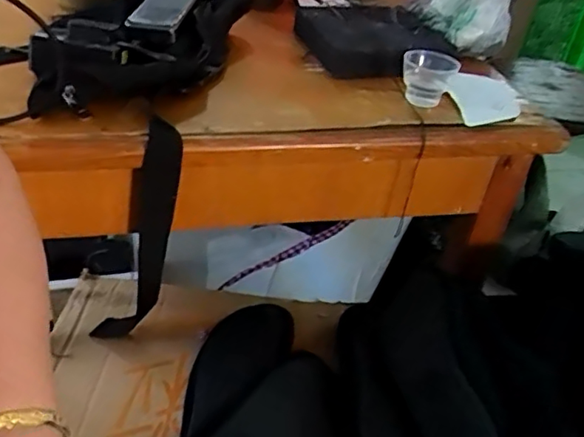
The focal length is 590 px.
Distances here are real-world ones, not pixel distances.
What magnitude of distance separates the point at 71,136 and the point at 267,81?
0.789 feet

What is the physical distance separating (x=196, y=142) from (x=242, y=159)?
44 millimetres

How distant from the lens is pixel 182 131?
1.685 feet

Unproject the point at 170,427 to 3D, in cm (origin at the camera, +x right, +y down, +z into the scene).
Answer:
(-12.2, 21.0, 58.9)

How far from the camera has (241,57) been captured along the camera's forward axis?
26.71 inches

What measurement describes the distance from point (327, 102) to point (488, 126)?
0.163 metres

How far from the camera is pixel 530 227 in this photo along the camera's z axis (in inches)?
49.23

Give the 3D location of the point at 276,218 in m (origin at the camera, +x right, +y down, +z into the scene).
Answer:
(-0.016, 0.000, 0.614)

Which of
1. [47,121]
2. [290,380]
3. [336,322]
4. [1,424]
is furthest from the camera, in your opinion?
[336,322]

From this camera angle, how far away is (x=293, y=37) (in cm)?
71.5

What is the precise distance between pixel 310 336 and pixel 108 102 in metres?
0.356

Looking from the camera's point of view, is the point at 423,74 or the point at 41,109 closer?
the point at 41,109

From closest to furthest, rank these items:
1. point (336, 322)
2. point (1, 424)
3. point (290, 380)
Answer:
point (1, 424), point (290, 380), point (336, 322)

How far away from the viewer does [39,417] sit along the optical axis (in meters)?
0.274

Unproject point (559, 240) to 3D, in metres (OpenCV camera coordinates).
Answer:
(0.321, 0.026, 0.705)

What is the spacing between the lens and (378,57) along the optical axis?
2.036 feet

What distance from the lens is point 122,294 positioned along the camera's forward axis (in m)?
0.745

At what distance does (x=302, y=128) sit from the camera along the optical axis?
0.535 meters

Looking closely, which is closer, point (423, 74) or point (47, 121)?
point (47, 121)

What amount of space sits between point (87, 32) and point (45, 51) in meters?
0.054

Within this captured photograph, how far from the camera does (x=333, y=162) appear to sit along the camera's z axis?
0.560 m

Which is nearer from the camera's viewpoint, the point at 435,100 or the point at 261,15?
the point at 435,100

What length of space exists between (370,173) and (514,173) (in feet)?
0.555
